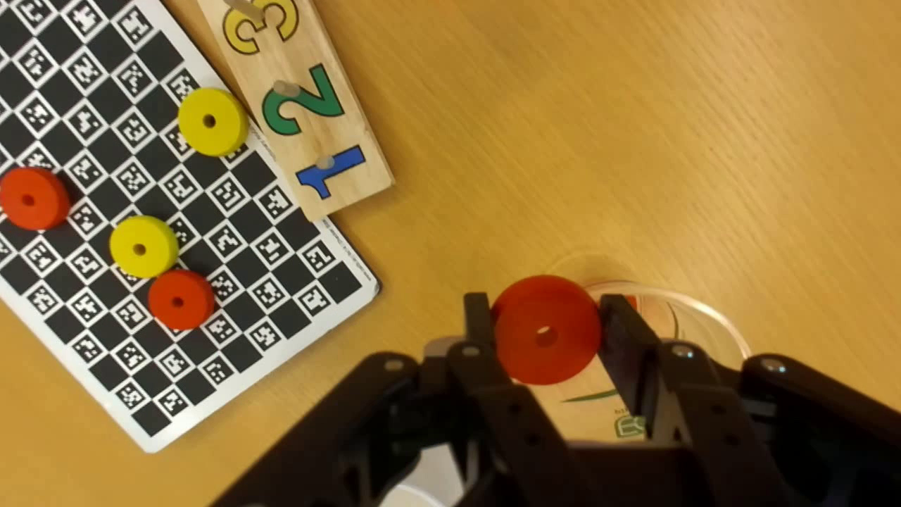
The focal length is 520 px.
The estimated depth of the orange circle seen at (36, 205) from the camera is 298 mm.
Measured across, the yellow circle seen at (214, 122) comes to 37 mm.
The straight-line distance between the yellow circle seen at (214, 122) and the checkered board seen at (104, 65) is 67 mm.
